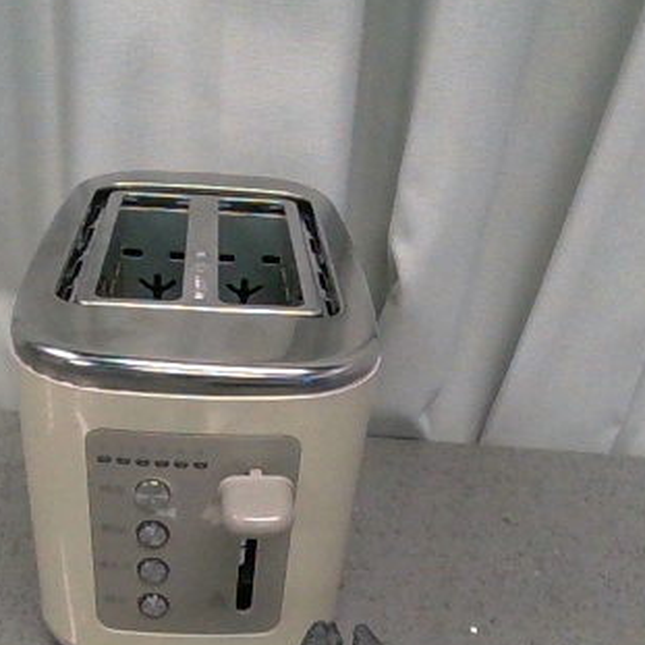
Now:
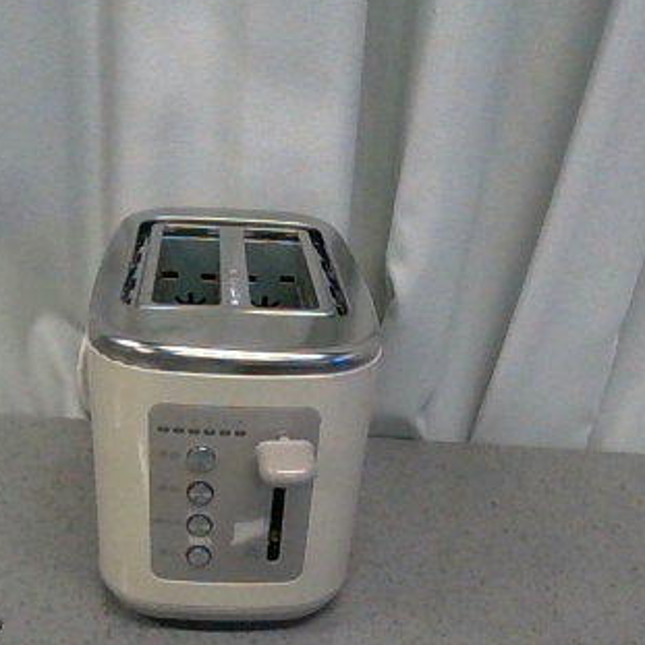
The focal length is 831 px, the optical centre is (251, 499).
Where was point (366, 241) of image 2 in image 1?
[365, 212]
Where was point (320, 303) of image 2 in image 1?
[305, 298]
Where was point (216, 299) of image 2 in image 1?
[179, 290]
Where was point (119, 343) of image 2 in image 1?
[48, 352]
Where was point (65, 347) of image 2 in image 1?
hidden
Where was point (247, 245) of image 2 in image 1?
[222, 219]
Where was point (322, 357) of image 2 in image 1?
[305, 373]
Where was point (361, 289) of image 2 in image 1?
[357, 277]
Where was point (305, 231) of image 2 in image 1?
[293, 202]
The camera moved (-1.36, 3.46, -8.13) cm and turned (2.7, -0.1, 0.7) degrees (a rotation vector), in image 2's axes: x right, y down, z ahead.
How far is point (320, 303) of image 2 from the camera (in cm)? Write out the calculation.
Match in image 1: (305, 298)
Lens distortion: small
With the camera's turn undone = (305, 298) rotated by (-2.7, 0.1, -0.7) degrees = (304, 338)
Shift in y = 338 - 303 = 35 px
Pixels from centre = 338 - 499 = -161 px
Depth = (focal length × move down - pixels from centre × move ahead) / shift = (831 × 3.46 - (-161) × (-8.13)) / 35 = (2875.26 - 1308.93) / 35 = 1566.33 / 35 = 44.8 cm
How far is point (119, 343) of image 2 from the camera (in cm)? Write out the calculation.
Match in image 1: (48, 352)
Lens distortion: small
With the camera's turn undone = (48, 352) rotated by (-2.7, 0.1, -0.7) degrees = (49, 395)
Shift in x = 49 - 119 = -70 px
Pixels from centre = 49 - 251 = -202 px
Depth = (focal length × move right - pixels from centre × move ahead) / shift = (831 × (-1.36) - (-202) × (-8.13)) / (-70) = (-1130.16 - 1642.26) / (-70) = -2772.42 / (-70) = 39.6 cm
